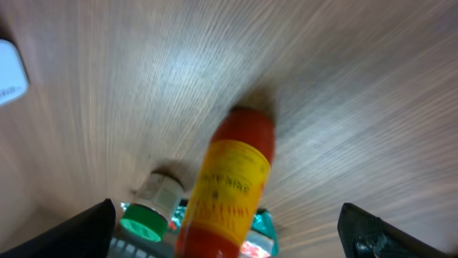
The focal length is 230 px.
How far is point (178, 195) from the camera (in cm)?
36.8
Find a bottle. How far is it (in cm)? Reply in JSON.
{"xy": [232, 176], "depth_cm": 18.4}
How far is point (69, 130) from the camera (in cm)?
37.9
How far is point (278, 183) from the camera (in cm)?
30.2
